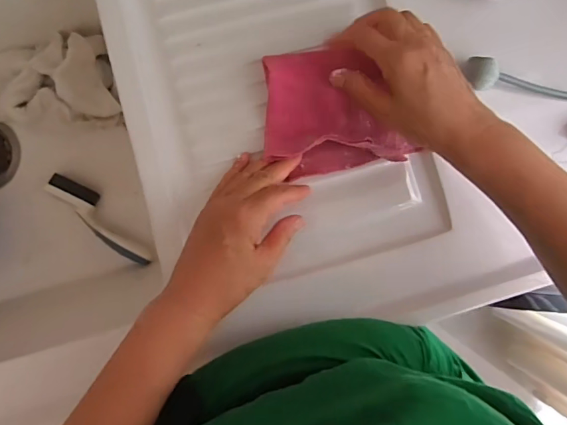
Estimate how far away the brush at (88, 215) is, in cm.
59.9
